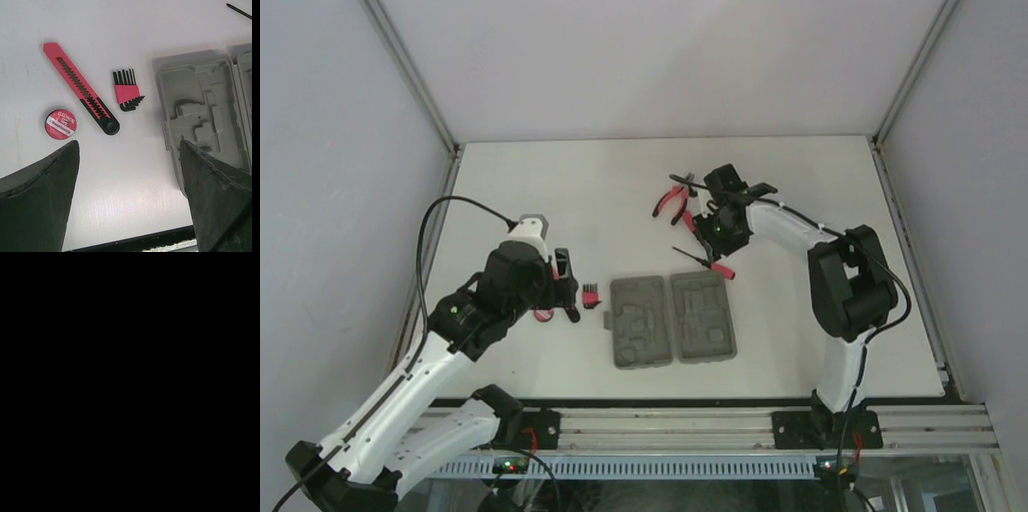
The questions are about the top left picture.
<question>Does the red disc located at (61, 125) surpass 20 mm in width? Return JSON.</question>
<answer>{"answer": true}</answer>
